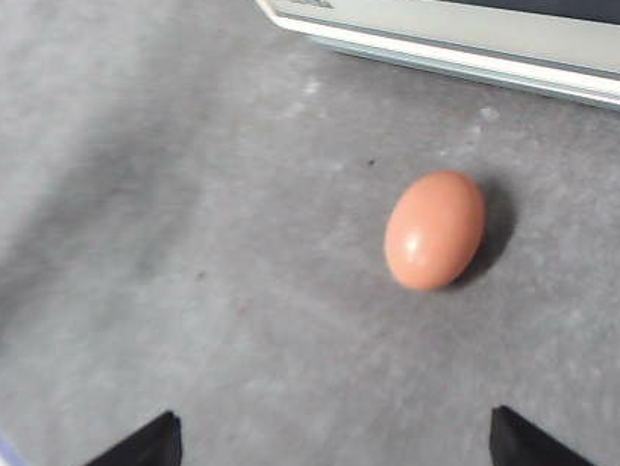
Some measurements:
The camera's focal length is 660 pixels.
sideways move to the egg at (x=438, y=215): 0.05 metres to the right
